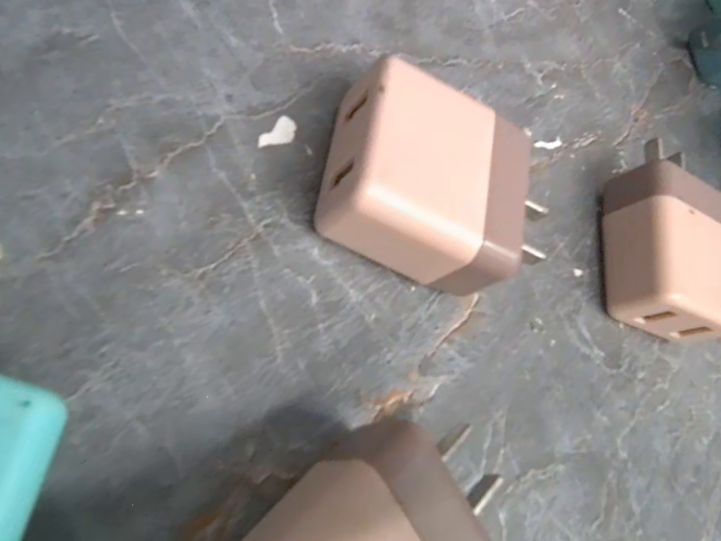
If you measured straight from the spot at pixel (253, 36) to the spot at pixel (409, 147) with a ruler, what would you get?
2.0in
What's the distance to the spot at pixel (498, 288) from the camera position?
7.2in
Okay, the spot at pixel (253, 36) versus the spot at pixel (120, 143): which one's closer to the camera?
the spot at pixel (120, 143)
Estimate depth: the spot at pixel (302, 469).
5.5in
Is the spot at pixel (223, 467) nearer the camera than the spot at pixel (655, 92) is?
yes
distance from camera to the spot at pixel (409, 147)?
5.6in
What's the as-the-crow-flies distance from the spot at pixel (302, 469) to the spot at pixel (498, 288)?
2.9in
